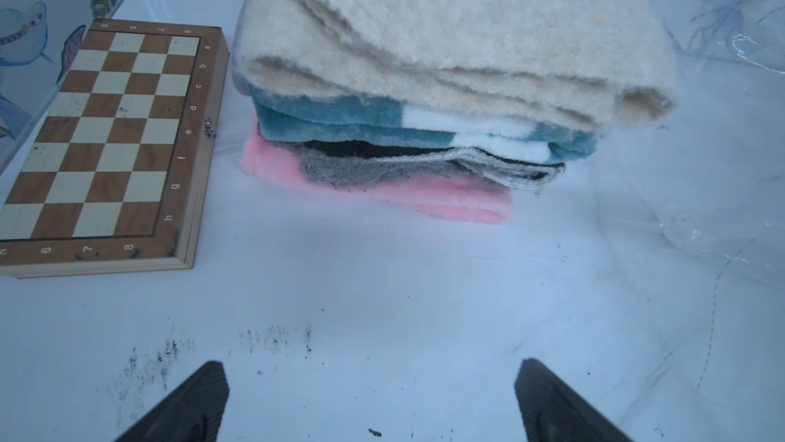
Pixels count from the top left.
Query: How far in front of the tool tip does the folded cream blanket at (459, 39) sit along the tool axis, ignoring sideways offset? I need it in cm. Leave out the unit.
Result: 8.8
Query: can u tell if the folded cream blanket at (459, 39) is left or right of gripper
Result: right
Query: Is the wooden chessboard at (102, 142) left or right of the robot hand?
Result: left
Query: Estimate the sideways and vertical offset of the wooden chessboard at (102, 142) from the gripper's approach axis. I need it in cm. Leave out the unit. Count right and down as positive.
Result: [-22.1, -2.3]
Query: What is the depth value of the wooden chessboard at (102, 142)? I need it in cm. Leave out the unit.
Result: 24.4
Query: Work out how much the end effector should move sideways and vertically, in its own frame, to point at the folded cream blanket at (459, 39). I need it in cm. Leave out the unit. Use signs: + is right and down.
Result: [3.8, -9.0]
